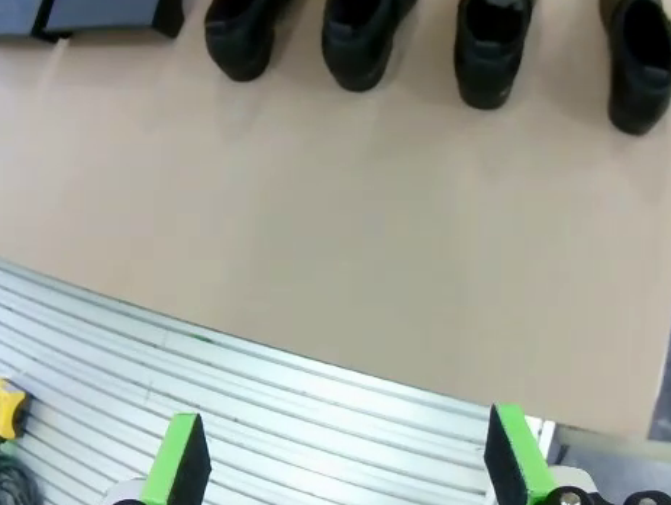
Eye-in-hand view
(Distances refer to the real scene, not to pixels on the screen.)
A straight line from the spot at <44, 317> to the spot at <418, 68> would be 68.1 cm long.
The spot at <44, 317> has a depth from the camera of 76.8 cm.
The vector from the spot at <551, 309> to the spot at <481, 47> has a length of 26.4 cm.
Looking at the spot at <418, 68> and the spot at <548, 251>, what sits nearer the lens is the spot at <548, 251>.
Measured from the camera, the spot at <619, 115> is 49.7 cm away.
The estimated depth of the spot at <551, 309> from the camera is 48.7 cm.
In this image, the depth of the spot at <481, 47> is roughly 46.7 cm.
